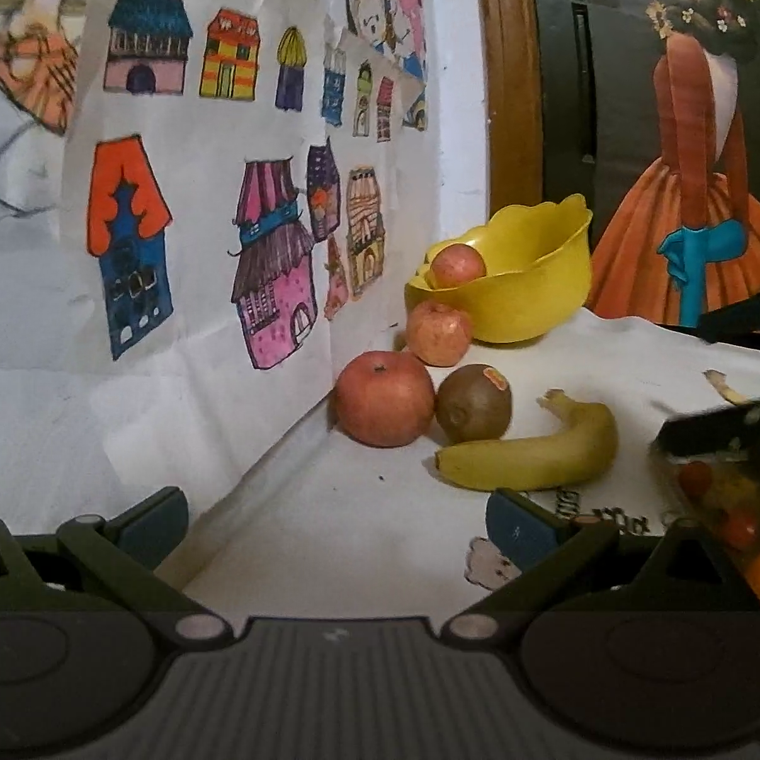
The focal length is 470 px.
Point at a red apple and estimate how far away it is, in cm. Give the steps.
Position in the image: (383, 394)
Edges: (334, 398), (434, 400)
Size in the image = √((434 - 334)² + (400 - 398)²) = 100 px
Real size ≈ 6.6 cm
Distance = focal length × real size / size in the image = 470 × 6.6 / 100 = 31.0 cm
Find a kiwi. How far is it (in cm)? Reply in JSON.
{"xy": [475, 394], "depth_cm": 28.9}
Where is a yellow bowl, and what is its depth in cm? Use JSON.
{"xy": [541, 301], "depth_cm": 41.4}
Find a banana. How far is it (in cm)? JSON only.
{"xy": [579, 451], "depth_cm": 25.8}
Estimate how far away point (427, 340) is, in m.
0.419
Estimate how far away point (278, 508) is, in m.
0.257
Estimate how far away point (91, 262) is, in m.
0.142
